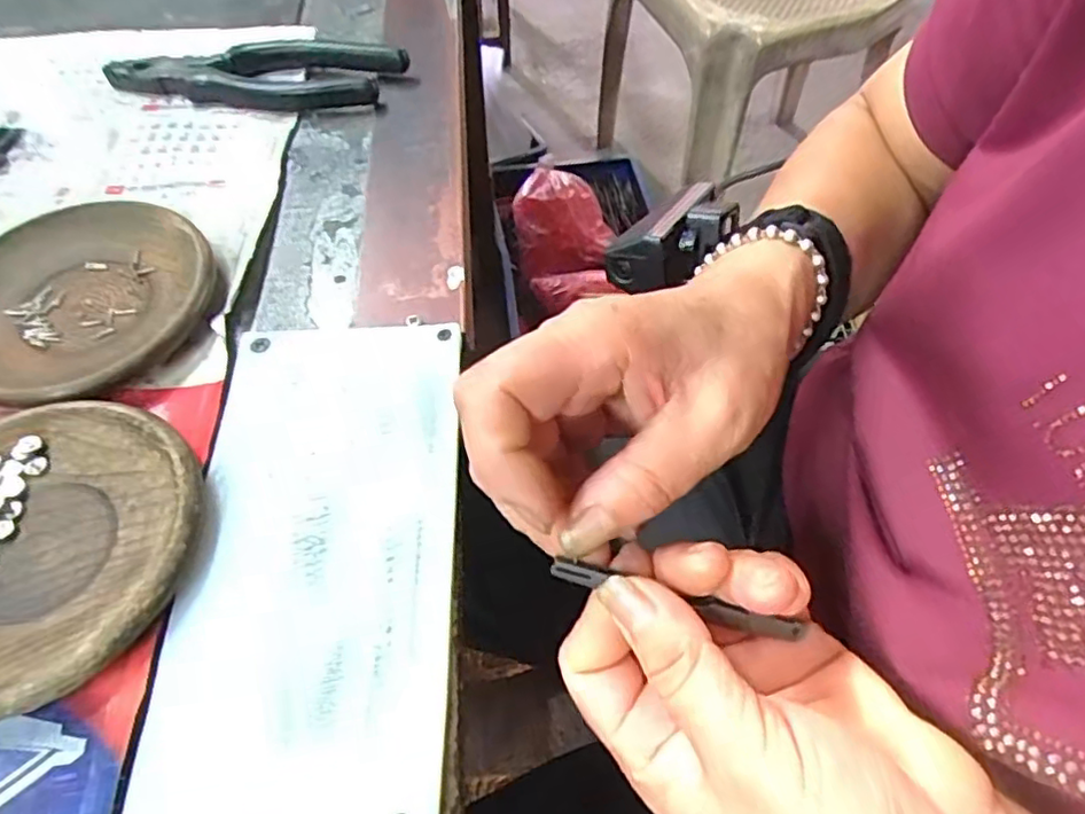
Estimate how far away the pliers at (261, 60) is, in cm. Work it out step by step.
Edges: (104, 74), (404, 74)
Physical size across the line of sight ≈ 17.5 cm
Apparent size = 404 − 104 = 300 px
Focal length ≈ 690 px
Distance = focal length × physical size / apparent size = 690 × 17.5 / 300 = 40.2 cm
